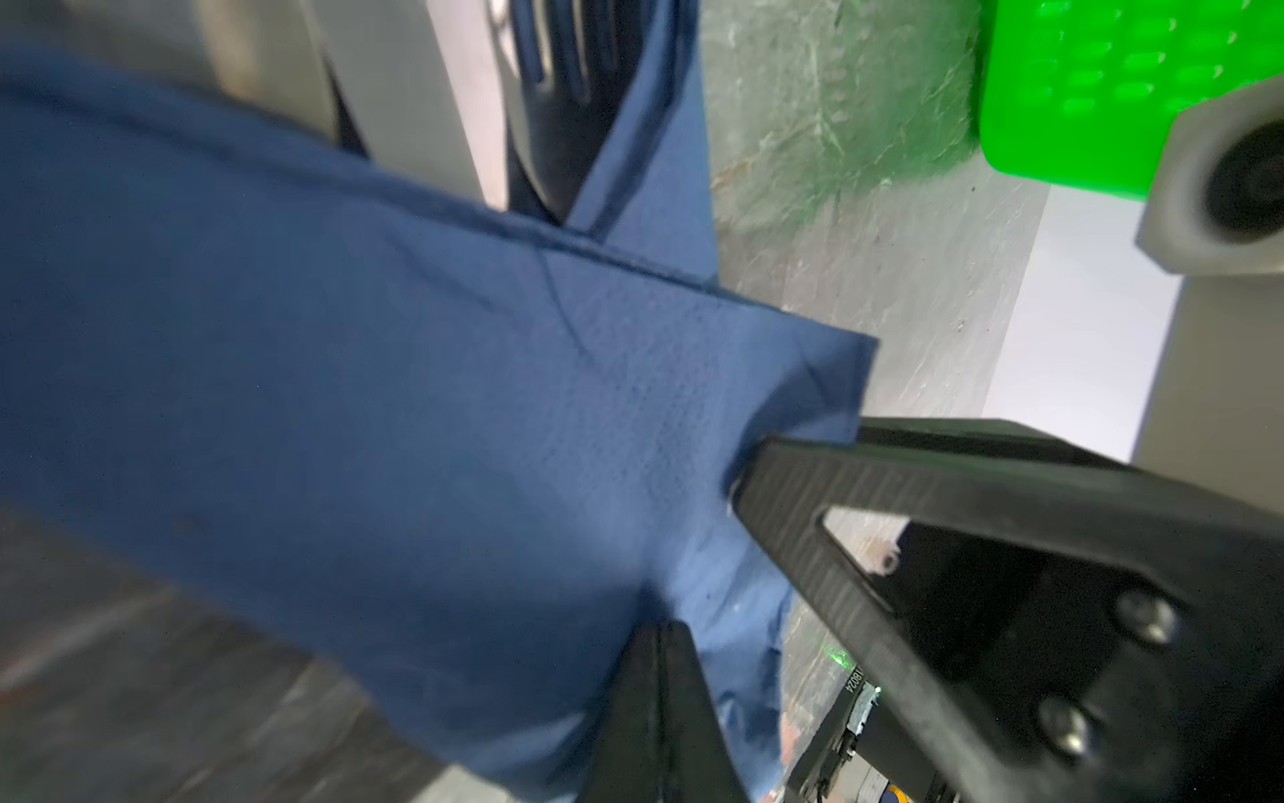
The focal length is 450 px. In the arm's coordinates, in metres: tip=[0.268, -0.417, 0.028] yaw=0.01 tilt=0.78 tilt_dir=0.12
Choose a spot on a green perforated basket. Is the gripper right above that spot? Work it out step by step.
Green perforated basket: pixel (1099, 68)
Spot straight below the gripper: (610, 622)
Gap right in the picture ≈ 0.157 m
Gap up in the picture ≈ 0.115 m
Picture right, in the arm's axes = (cos(yaw), sin(yaw)) = (cos(0.01), sin(0.01)) = (1.000, 0.010)
Picture up, in the arm's axes = (-sin(yaw), cos(yaw)) = (-0.010, 1.000)
Move = gap right × picture right + gap up × picture up = 0.157 × (1.000, 0.010) + 0.115 × (-0.010, 1.000) = (0.156, 0.117) m
Goal = tip + move = (0.268, -0.417) + (0.156, 0.117) = (0.424, -0.300) m
Length of the move = √(0.156² + 0.117²) = 0.195 m
Lined up (within 0.02 m)? 0.195 ≥ 0.02, so no
